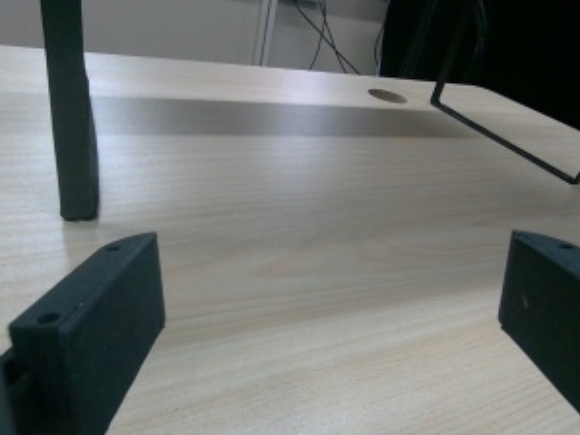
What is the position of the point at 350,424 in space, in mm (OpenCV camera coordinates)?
(22, 74, 150)

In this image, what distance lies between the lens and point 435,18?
52.99 inches

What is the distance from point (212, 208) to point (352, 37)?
5.527 ft

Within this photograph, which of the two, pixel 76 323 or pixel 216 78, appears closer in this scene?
pixel 76 323

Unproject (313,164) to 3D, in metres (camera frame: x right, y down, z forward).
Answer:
(0.019, -0.043, 0.345)

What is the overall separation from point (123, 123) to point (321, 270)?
220 millimetres

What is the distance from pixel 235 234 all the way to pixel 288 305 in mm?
61

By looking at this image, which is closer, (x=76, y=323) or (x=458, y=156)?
(x=76, y=323)

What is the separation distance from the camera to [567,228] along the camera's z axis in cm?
33.1

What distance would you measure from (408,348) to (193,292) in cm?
10.0

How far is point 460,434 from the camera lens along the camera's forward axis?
0.506 ft

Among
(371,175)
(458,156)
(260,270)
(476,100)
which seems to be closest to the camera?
(260,270)

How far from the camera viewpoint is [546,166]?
1.479 feet

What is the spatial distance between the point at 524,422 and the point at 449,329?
0.166ft

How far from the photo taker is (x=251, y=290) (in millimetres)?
201

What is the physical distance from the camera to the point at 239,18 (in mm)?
1502

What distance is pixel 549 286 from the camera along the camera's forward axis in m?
0.081

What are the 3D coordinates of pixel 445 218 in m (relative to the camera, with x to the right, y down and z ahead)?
(0.114, 0.001, 0.306)

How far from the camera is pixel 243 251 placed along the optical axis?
0.743 feet

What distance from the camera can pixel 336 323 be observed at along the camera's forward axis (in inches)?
7.59

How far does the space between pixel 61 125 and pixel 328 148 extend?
0.772 feet

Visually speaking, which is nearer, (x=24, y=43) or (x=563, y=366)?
(x=563, y=366)

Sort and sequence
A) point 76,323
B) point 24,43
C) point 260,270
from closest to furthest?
point 76,323
point 260,270
point 24,43
